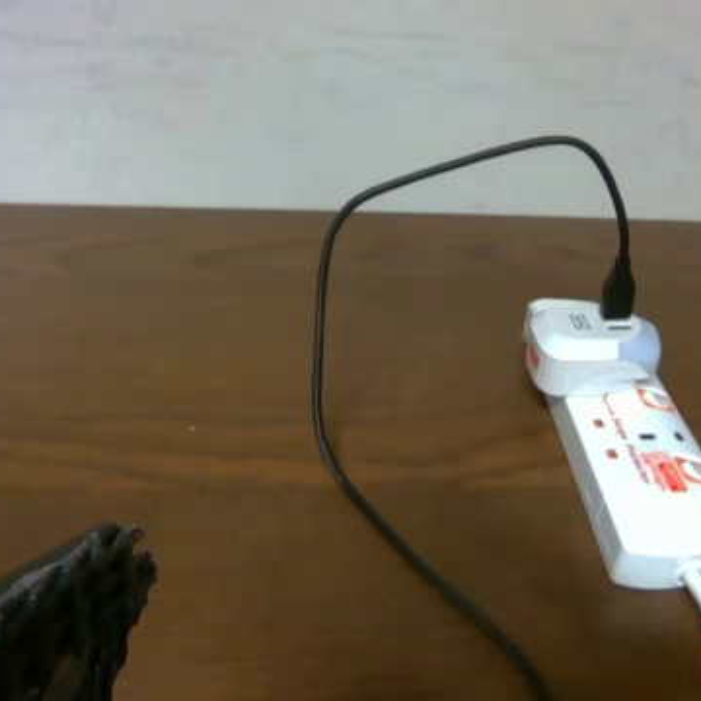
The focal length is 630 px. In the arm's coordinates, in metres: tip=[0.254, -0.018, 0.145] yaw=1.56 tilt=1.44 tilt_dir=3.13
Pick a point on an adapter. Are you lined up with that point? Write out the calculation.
Adapter: pixel (585, 347)
Going straight down, the gripper lands: below the picture
Error right in the picture ≈ 0.081 m
Error up in the picture ≈ 0.226 m
Picture right, in the arm's axes = (cos(yaw), sin(yaw)) = (cos(1.56), sin(1.56)) = (0.011, 1.000)
Picture up, in the arm's axes = (-sin(yaw), cos(yaw)) = (-1.000, 0.011)
Move = error right × picture right + error up × picture up = 0.081 × (0.011, 1.000) + 0.226 × (-1.000, 0.011) = (-0.225, 0.083) m
New position = tip + move = (0.254, -0.018) + (-0.225, 0.083) = (0.029, 0.065) m
Length of the move = √((-0.225)² + 0.083²) = 0.240 m
Lined up (within 0.02 m)? 0.240 ≥ 0.02, so no
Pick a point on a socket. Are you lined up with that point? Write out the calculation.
Socket: pixel (649, 468)
Going straight down, the gripper lands: below the picture
Error right in the picture ≈ 0.104 m
Error up in the picture ≈ 0.163 m
Picture right, in the arm's axes = (cos(yaw), sin(yaw)) = (cos(1.56), sin(1.56)) = (0.011, 1.000)
Picture up, in the arm's axes = (-sin(yaw), cos(yaw)) = (-1.000, 0.011)
Move = error right × picture right + error up × picture up = 0.104 × (0.011, 1.000) + 0.163 × (-1.000, 0.011) = (-0.162, 0.106) m
New position = tip + move = (0.254, -0.018) + (-0.162, 0.106) = (0.092, 0.088) m
Length of the move = √((-0.162)² + 0.106²) = 0.194 m
Lined up (within 0.02 m)? 0.194 ≥ 0.02, so no
